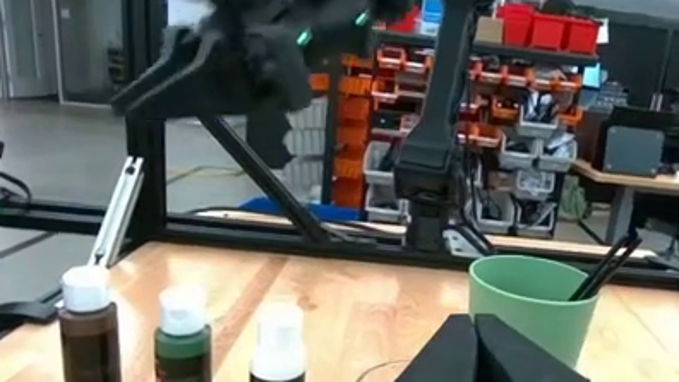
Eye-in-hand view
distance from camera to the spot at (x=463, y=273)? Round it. That's 27 inches.
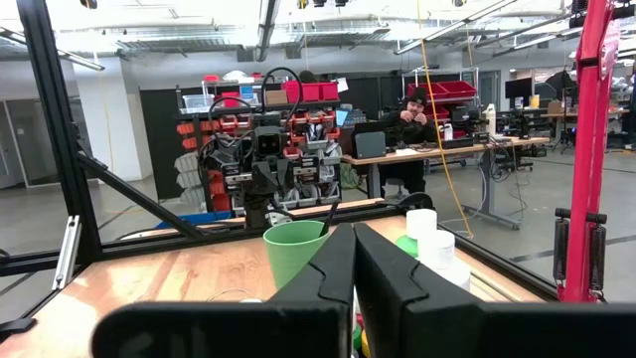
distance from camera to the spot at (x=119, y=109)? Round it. That's 178 inches.
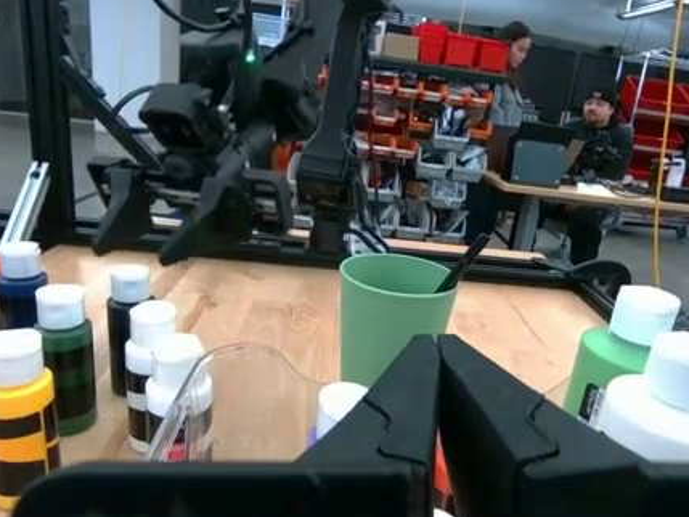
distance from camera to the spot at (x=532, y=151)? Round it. That's 84 inches.
